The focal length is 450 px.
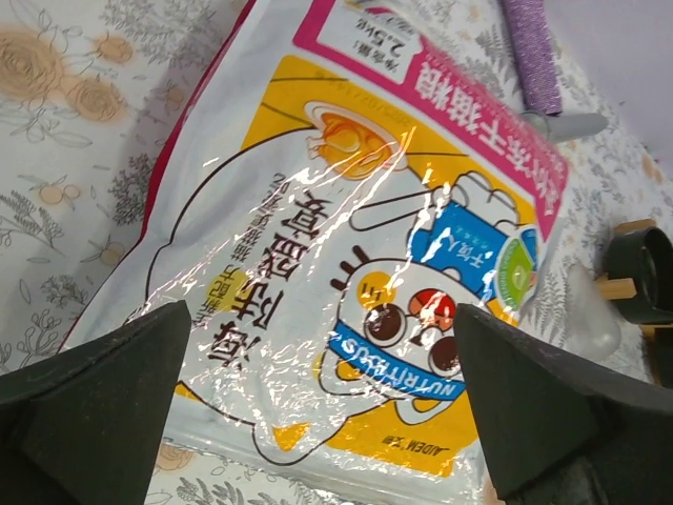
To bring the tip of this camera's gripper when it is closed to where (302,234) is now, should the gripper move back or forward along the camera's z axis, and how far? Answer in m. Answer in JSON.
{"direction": "forward", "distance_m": 0.097}

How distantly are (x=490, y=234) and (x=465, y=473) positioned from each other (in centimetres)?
18.0

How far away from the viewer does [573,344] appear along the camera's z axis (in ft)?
1.752

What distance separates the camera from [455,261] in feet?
0.885

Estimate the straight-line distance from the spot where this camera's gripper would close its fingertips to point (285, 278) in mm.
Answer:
100

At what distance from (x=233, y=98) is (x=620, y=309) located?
0.569 meters

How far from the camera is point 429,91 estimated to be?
0.268 meters

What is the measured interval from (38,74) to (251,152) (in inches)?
5.74

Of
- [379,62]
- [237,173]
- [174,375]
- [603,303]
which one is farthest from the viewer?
[603,303]

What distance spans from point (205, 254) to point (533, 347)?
17.5 centimetres

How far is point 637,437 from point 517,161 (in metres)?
0.260

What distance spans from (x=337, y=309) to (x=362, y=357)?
3.3 cm

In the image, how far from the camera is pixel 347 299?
25.5 centimetres

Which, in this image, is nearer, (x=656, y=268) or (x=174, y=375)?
(x=174, y=375)

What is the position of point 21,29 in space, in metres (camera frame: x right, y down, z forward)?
(-0.187, -0.132, 0.262)

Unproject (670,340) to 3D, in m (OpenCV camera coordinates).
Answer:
(0.456, 0.120, 0.621)

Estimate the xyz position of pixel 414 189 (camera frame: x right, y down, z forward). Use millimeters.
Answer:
(44, -35, 259)

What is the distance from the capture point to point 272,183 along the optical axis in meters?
0.240

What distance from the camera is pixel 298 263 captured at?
247 millimetres

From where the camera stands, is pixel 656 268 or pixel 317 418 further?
pixel 656 268

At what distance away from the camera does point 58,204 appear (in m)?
0.258

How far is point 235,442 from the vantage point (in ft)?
0.835

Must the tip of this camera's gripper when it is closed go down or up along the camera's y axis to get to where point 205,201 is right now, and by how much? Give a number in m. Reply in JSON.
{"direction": "up", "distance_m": 0.047}

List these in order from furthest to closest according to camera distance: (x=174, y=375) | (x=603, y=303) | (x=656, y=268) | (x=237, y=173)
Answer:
1. (x=656, y=268)
2. (x=603, y=303)
3. (x=237, y=173)
4. (x=174, y=375)

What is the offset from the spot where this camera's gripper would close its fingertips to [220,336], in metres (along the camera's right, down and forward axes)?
(-0.058, 0.025, 0.095)

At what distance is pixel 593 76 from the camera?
0.695m
